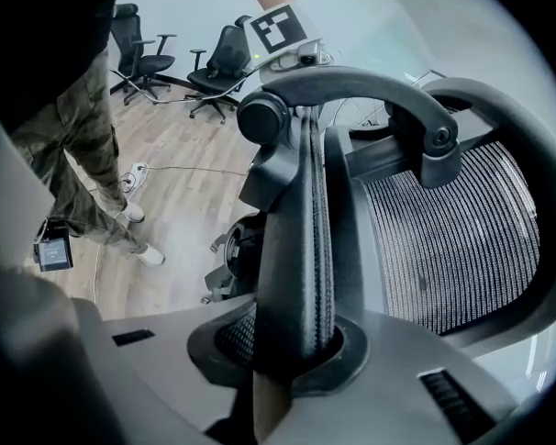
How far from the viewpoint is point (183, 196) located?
97.7cm

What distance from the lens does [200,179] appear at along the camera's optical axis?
109.8 cm

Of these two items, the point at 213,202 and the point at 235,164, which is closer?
the point at 213,202

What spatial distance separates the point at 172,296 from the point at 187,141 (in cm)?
137.7

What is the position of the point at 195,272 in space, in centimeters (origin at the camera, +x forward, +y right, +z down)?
(85.9, -57.2, 34.5)

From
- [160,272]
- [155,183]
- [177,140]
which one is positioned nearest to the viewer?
[160,272]

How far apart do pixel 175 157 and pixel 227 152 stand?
20.45 inches

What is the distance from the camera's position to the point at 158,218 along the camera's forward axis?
826mm

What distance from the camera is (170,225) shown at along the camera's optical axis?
2.832 ft

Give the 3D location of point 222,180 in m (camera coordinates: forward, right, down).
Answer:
(1.209, -0.515, -0.391)

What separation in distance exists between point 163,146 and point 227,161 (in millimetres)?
641

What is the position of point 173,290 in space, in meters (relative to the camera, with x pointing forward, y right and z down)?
(0.737, -0.686, 0.447)

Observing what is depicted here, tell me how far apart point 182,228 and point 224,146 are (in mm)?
991

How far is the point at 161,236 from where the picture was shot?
31.75 inches

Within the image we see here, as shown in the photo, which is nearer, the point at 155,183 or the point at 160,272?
the point at 160,272

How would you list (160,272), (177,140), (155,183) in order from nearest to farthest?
(160,272)
(155,183)
(177,140)

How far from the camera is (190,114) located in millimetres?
1200

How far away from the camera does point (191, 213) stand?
0.974 m

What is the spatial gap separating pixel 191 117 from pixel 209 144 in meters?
0.505

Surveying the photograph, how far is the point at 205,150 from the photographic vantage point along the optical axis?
1.216 m

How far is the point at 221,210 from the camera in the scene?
1113 millimetres

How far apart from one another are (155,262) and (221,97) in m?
2.146
